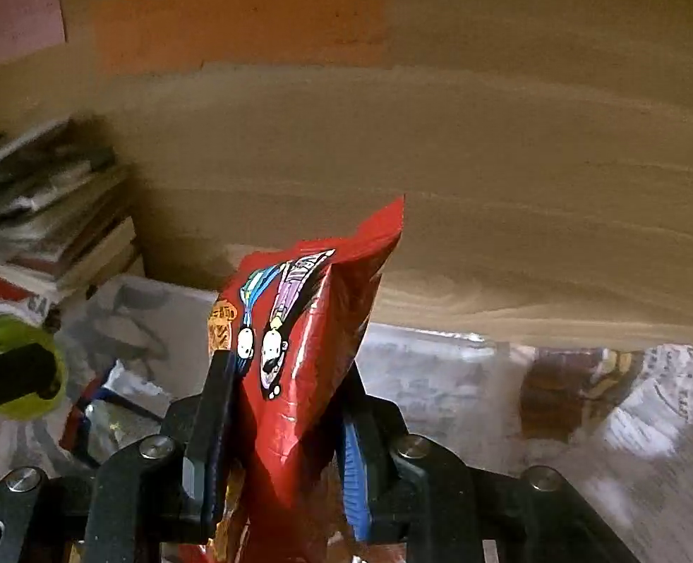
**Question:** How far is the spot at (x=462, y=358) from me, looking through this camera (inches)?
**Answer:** 12.5

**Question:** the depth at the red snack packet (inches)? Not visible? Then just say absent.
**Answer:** 3.4

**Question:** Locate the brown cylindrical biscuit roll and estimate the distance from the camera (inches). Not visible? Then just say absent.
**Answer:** absent

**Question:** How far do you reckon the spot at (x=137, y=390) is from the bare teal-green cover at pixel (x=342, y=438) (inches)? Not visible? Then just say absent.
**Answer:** absent

